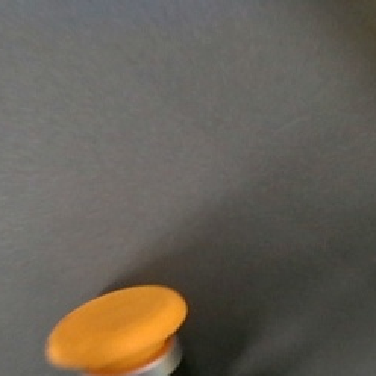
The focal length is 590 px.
How far away from the viewer does the yellow button at x=119, y=328 sit (inches)?
Answer:
about 5.9 in
Can you estimate how wide the yellow button at x=119, y=328 actually is (inches)?
Answer:
about 1.5 in
